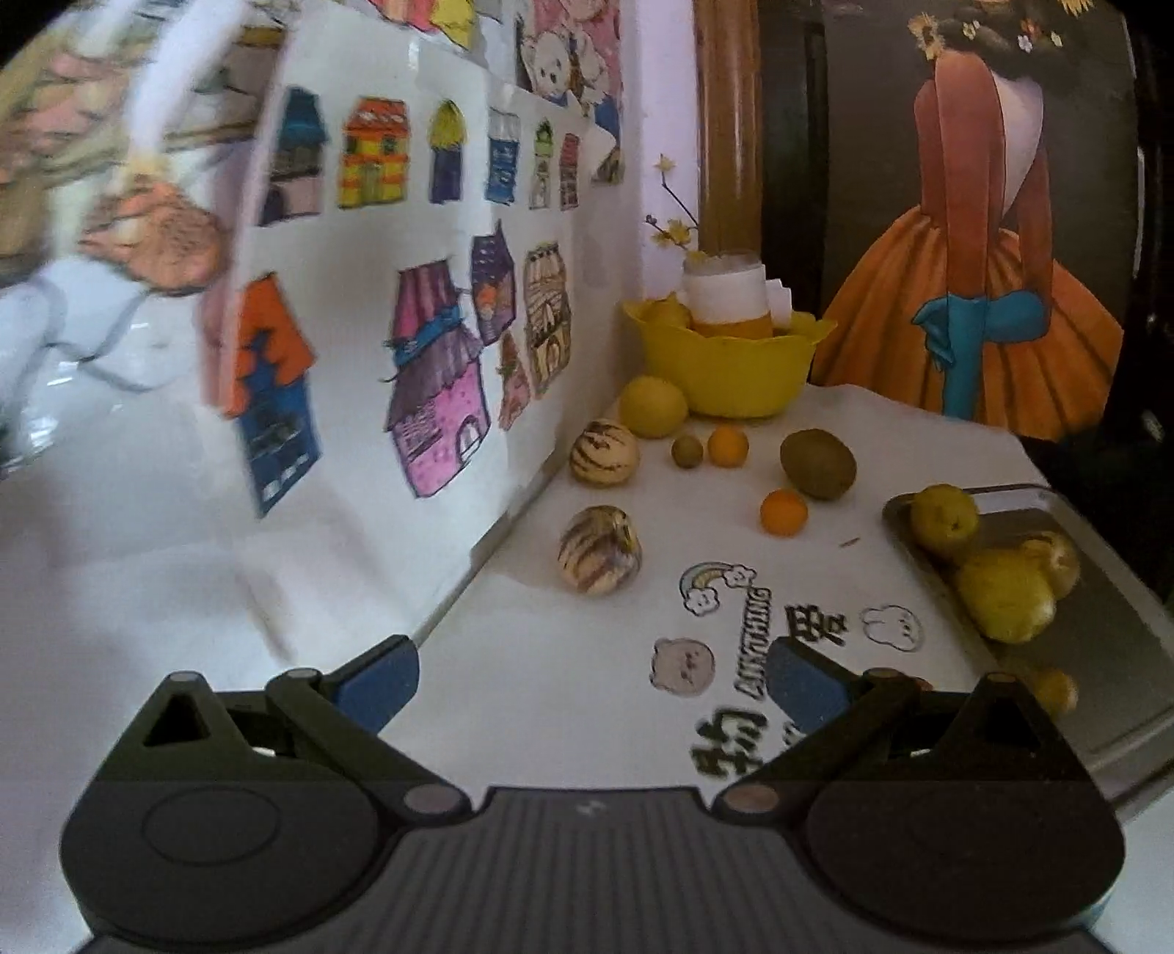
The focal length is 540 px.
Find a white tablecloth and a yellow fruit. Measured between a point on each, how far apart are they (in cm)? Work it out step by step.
White tablecloth: at (573, 661), depth ~ 26.9 cm
Yellow fruit: at (651, 406), depth ~ 47.1 cm
Gap in the image plane ~ 17.9 cm
Depth gap = 47.1 - 26.9 = 20.2 cm
Straight-line distance = sqrt(gap in the image plane**2 + depth gap**2) = sqrt(17.9**2 + 20.2**2) = 27.0 cm
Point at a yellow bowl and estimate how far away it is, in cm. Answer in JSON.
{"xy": [727, 360], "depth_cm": 45.8}
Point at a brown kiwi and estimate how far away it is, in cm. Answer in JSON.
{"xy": [817, 464], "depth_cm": 38.1}
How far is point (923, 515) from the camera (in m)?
0.315
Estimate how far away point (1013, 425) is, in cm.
72.7
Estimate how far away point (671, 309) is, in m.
0.518
